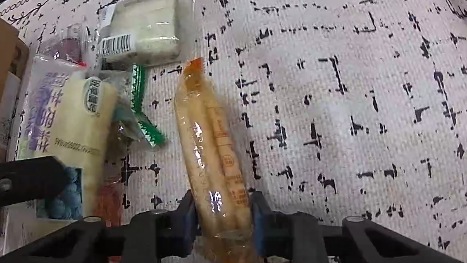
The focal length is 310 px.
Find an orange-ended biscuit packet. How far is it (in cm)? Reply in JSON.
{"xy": [212, 150], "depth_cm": 12.5}
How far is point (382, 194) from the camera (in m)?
0.130
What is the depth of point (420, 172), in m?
0.129
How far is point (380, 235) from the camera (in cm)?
7.7
